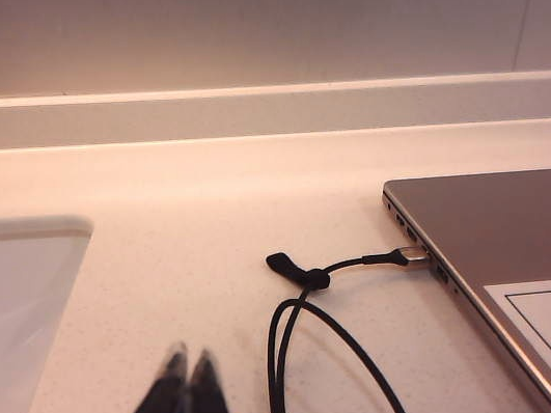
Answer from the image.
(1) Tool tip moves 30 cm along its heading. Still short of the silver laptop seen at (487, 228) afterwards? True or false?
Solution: false
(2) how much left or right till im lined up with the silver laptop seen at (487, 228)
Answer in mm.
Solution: 169 mm right
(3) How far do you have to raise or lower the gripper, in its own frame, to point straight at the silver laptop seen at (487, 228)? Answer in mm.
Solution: 95 mm down
